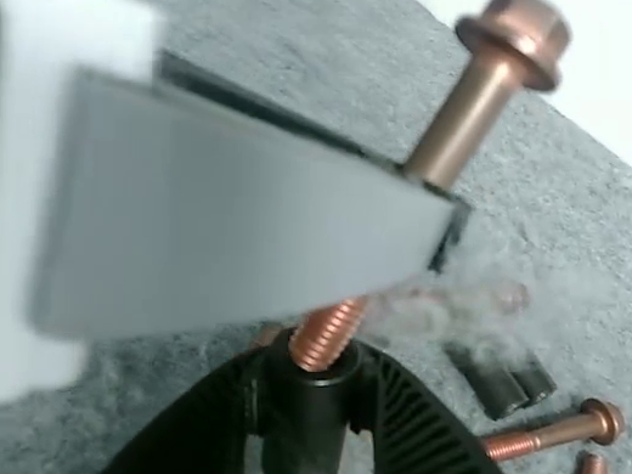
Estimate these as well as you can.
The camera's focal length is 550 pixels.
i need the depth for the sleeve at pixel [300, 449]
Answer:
Around 112 mm.
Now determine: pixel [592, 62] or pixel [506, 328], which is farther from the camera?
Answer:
Pixel [592, 62].
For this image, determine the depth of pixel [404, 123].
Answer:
Around 354 mm.
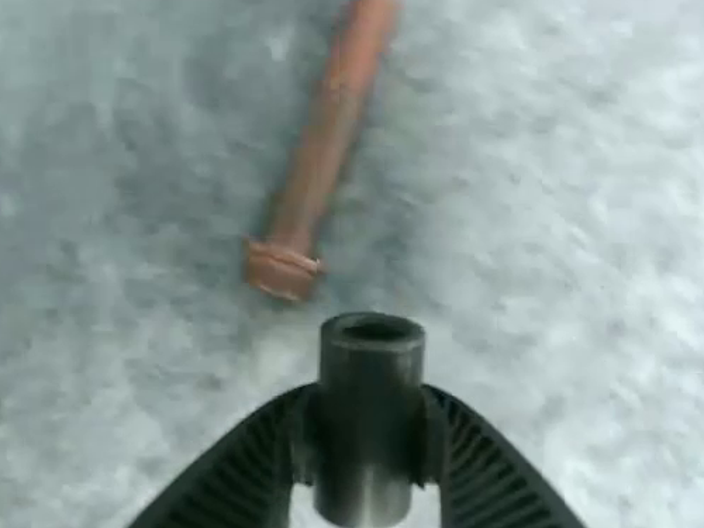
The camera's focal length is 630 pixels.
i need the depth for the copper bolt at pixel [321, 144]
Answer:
Around 139 mm.
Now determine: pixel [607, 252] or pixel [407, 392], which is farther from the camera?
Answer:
Pixel [607, 252].
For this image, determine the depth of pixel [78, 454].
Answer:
Around 142 mm.
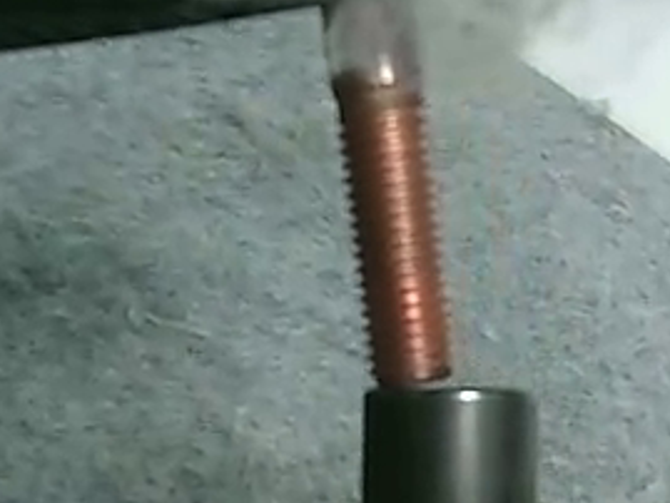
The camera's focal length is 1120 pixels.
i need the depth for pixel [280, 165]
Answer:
Around 388 mm.
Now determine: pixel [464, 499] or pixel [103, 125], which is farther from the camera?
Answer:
Pixel [103, 125].
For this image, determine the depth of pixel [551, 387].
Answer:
Around 332 mm.
